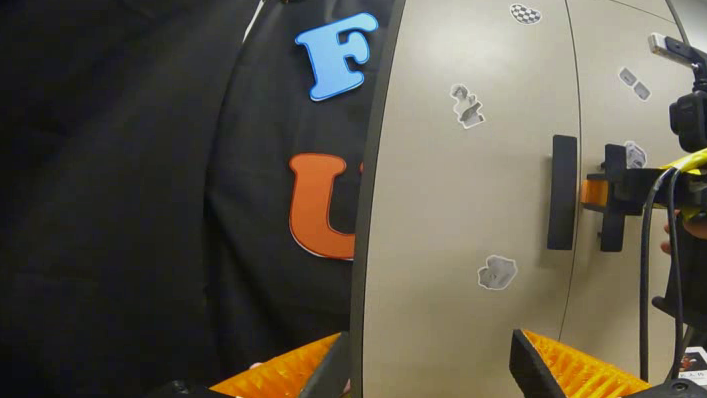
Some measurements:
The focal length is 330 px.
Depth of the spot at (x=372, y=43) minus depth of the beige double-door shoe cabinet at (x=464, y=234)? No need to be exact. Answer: 527 mm
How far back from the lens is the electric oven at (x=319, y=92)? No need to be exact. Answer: I can't tell, because I don't see any electric oven.
